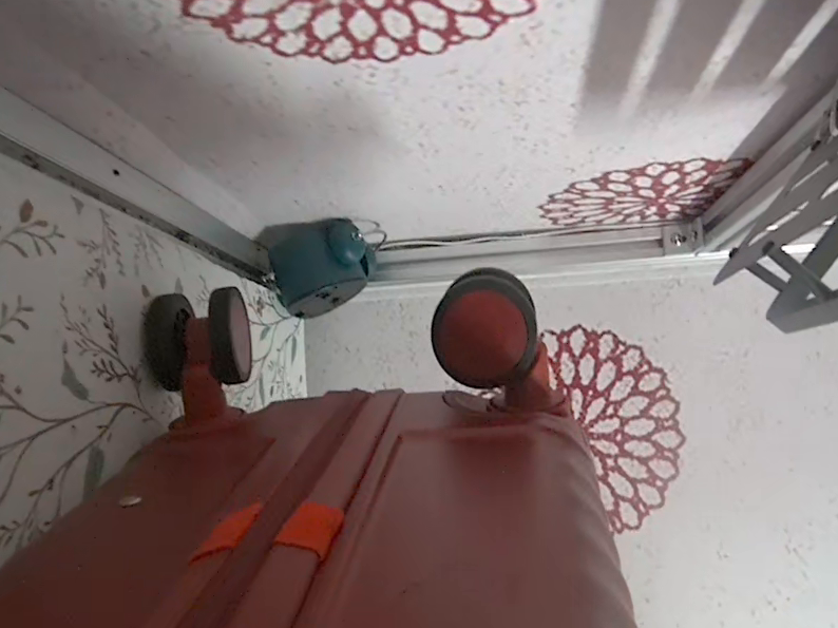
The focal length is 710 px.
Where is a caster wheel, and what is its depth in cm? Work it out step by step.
Location: (487, 312)
Endpoints: (432, 337), (535, 320)
Size in pixels = sqrt((535 - 432)^2 + (337 - 320)^2) = 104 px
Physical size ≈ 5.7 cm
Depth = focal length * physical size / size in pixels = 710 * 5.7 / 104 = 38.9 cm
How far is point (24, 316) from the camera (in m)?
0.311
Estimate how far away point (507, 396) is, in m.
0.400
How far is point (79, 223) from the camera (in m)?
0.358
